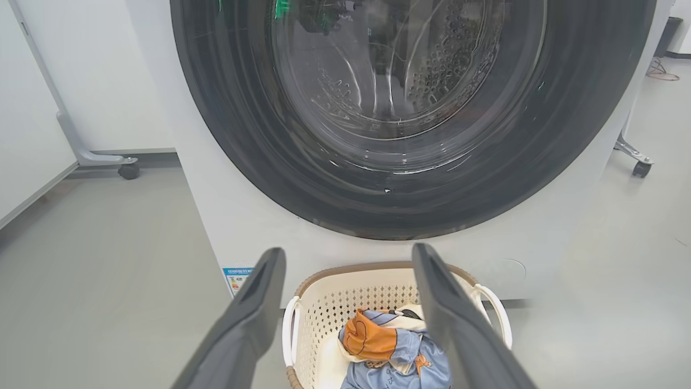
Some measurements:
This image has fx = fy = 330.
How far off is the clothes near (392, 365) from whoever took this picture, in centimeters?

45.9 cm

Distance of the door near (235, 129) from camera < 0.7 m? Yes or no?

yes

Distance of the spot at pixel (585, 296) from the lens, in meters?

0.644 m

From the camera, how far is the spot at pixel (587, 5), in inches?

13.0 in

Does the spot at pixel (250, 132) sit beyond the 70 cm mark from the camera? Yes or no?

no

